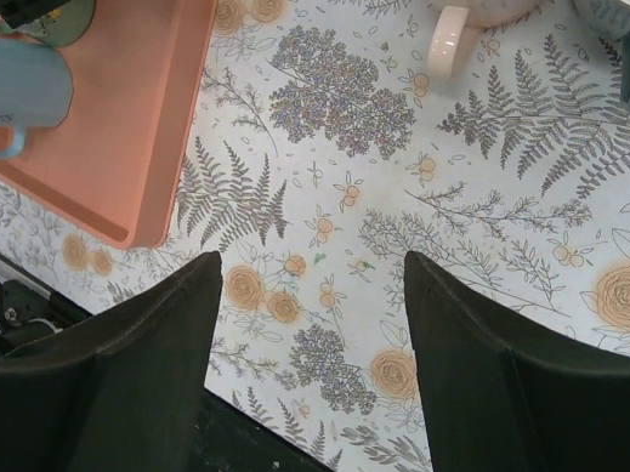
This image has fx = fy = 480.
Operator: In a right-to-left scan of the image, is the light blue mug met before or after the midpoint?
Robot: after
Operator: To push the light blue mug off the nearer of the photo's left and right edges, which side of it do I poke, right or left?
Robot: right
